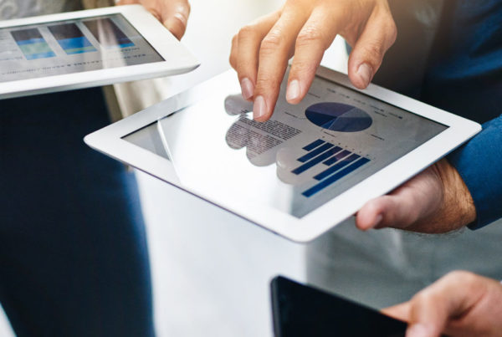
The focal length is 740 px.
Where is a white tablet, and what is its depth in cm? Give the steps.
Position in the image: (286, 148)
Opposite edges: (95, 148), (480, 128)
Span in pixels = √((480 - 95)² + (148 - 128)²) = 386 px
Real span ≈ 28.5 cm
Depth = focal length · real span / span in pixels = 740 · 28.5 / 386 = 54.6 cm
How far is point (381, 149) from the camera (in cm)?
54.5
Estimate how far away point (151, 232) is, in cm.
72.3
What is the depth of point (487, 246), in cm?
67.4
